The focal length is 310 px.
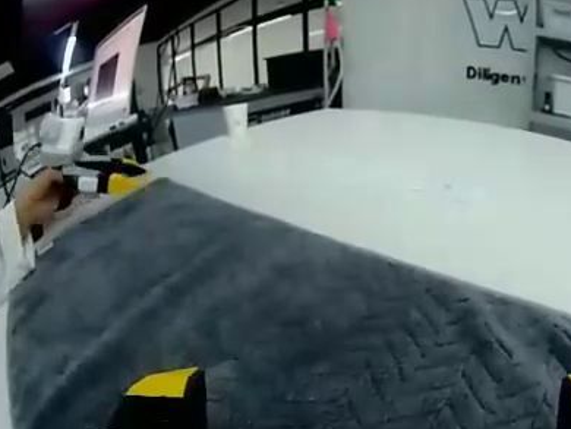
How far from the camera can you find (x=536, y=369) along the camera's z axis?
0.366 ft

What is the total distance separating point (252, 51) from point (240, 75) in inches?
19.02

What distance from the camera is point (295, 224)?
0.317 m

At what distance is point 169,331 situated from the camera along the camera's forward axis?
0.659 ft

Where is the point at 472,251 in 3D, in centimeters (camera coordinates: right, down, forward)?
(15.7, 3.0, 22.8)

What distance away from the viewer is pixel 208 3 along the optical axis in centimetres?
435.3

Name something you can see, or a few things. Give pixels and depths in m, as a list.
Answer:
- towel (327, 340): 0.173 m
- counter (530, 210): 0.273 m

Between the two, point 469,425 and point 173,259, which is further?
point 173,259

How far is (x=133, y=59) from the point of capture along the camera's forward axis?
0.548 metres

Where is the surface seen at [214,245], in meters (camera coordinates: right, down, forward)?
(-0.071, 0.029, 0.301)

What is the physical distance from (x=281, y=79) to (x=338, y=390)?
13.423ft

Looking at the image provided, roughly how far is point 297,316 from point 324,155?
0.389m

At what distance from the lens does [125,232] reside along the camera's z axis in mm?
370

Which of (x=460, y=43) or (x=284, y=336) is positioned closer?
(x=284, y=336)

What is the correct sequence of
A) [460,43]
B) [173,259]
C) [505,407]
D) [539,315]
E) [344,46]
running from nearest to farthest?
[505,407]
[539,315]
[173,259]
[460,43]
[344,46]

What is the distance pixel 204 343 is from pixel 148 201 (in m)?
0.333

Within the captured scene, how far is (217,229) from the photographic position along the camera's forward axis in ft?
1.084

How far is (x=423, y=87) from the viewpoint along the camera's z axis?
234.9 centimetres
